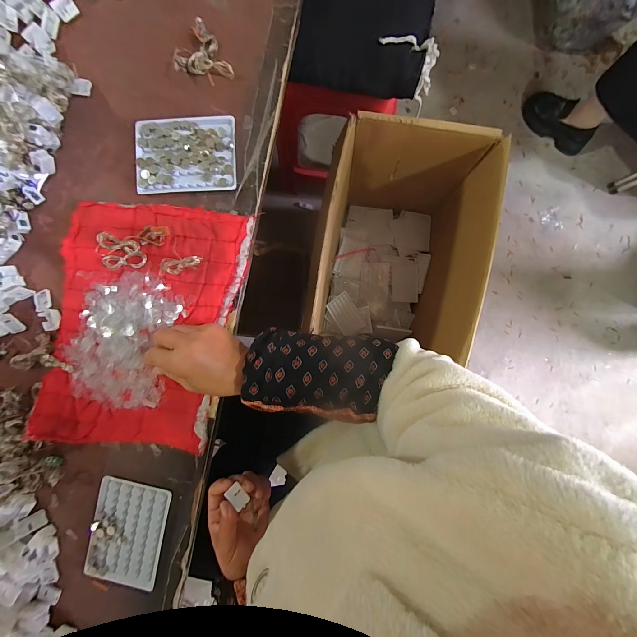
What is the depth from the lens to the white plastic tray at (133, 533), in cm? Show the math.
Edges: (139, 483), (115, 584)
Physical size across the view ≈ 13.5 cm
Size in the image = √((139 - 115)² + (584 - 483)²) = 104 px
Focal length ≈ 280 px
Depth = focal length · physical size / size in the image = 280 · 13.5 / 104 = 36.3 cm
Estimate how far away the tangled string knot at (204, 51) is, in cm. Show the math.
Edges: (197, 16), (231, 79)
Physical size across the view ≈ 9.3 cm
Size in the image = √((231 - 197)² + (79 - 16)²) = 72 px
Depth = focal length · physical size / size in the image = 280 · 9.3 / 72 = 36.2 cm
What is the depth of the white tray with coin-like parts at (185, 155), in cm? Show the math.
Edges: (135, 155), (235, 155)
Physical size across the view ≈ 12.9 cm
Size in the image = 235 - 135 = 100 px
Depth = focal length · physical size / size in the image = 280 · 12.9 / 100 = 36.1 cm
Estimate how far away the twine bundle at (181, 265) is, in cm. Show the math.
Edges: (159, 267), (200, 263)
Physical size across the view ≈ 5.1 cm
Size in the image = √((200 - 159)² + (267 - 263)²) = 41 px
Depth = focal length · physical size / size in the image = 280 · 5.1 / 41 = 34.8 cm
